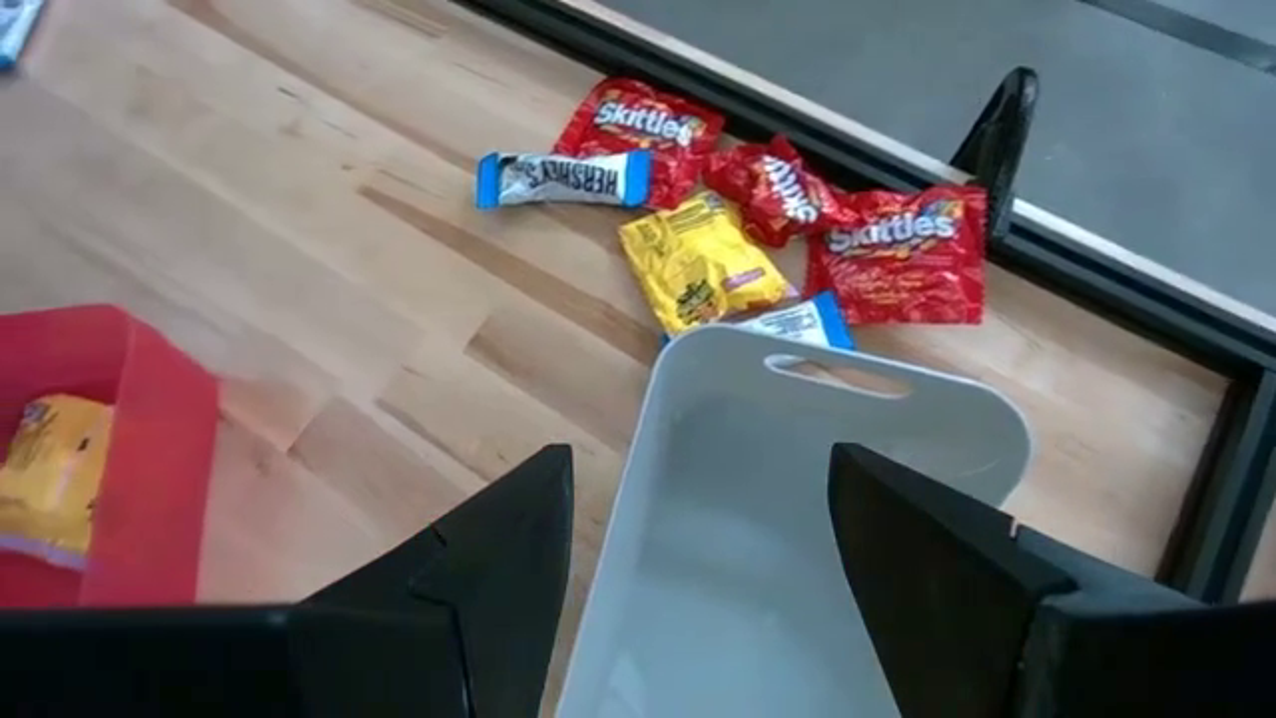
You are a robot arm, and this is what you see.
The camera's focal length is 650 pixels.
width of the yellow packet @ [710, 278] in scene:
58 millimetres.
depth of the red bin:
304 millimetres.
depth to the red packet @ [631, 118]:
361 millimetres.
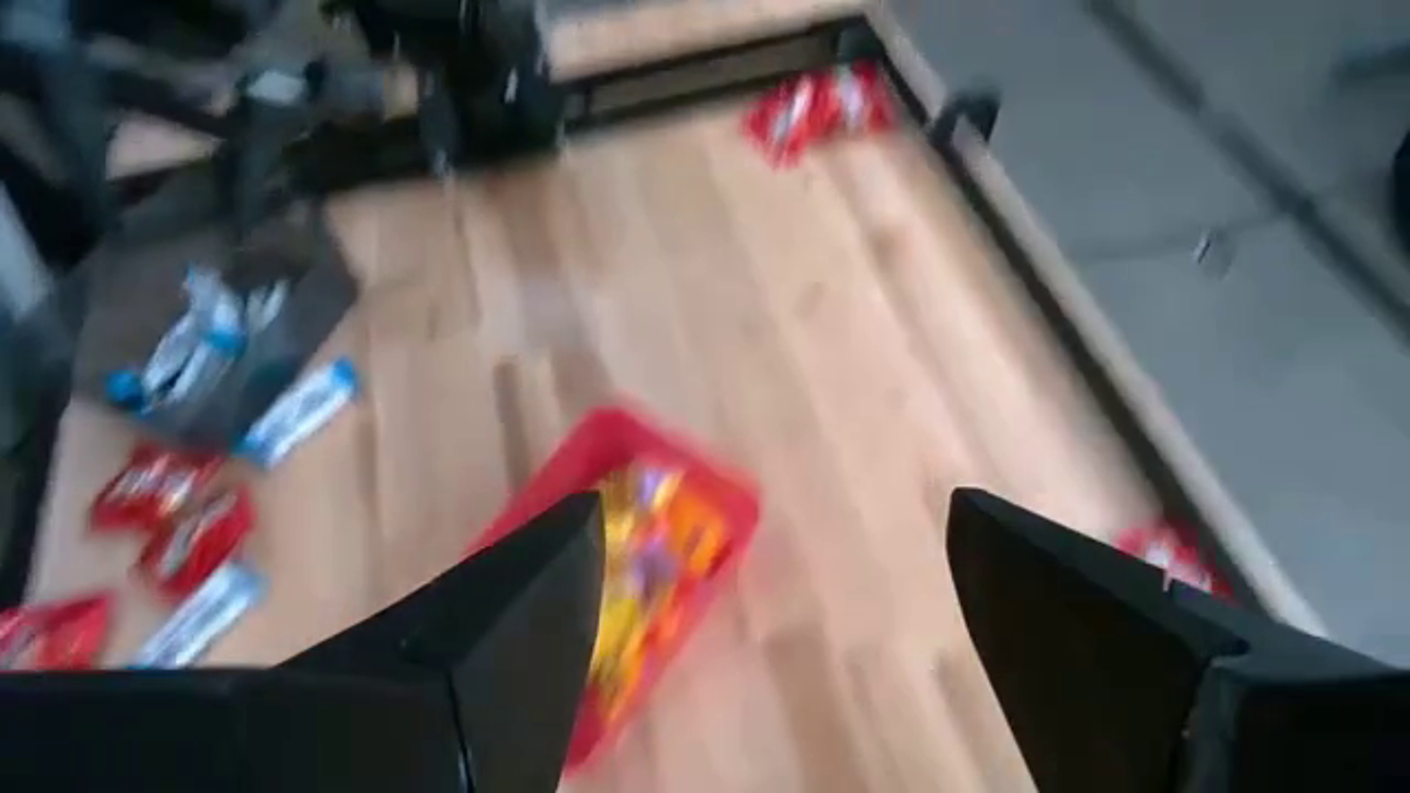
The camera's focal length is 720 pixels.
width of the red packet @ [192, 542] in scene:
40 millimetres.
depth of the red packet @ [192, 542]:
453 millimetres.
